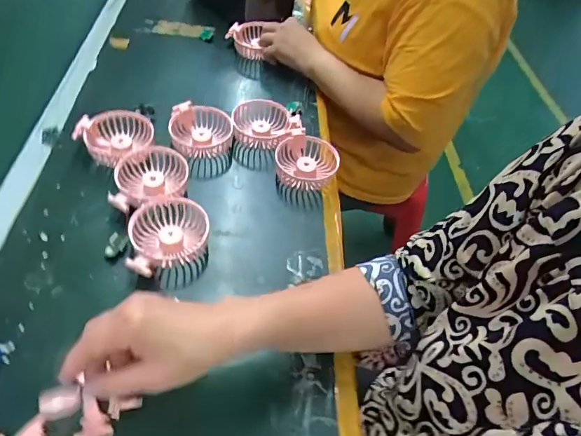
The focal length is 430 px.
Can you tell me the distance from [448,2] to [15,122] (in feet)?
5.032

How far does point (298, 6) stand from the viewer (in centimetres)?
94.2

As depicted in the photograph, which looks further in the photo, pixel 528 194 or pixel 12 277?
pixel 12 277

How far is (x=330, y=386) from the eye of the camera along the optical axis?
43.4 cm

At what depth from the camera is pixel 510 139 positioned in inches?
63.47

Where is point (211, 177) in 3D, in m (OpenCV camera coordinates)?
(-0.116, -0.059, 0.639)

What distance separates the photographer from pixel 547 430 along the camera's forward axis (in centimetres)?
22.5

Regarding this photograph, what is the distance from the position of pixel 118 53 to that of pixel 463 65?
0.582m

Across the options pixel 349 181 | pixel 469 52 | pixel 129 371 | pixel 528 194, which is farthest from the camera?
pixel 349 181

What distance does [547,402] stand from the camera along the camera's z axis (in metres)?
0.250

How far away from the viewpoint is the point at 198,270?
0.515m

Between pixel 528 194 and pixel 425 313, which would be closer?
pixel 528 194

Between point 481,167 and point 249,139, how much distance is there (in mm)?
1296

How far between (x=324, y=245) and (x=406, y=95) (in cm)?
25.1

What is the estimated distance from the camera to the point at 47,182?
1.871ft

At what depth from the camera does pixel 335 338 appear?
0.406 metres

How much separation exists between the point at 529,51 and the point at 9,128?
1.703m

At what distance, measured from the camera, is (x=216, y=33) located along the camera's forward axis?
0.809 metres

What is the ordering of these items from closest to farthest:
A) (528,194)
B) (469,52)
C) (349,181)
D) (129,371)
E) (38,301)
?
(528,194)
(129,371)
(38,301)
(469,52)
(349,181)

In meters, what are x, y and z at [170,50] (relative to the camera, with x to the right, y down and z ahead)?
(-0.217, -0.303, 0.787)

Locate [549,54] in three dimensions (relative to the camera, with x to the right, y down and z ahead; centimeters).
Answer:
(73.8, -46.7, 124.2)

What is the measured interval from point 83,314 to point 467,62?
57.4cm

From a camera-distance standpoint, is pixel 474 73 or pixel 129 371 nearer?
pixel 129 371
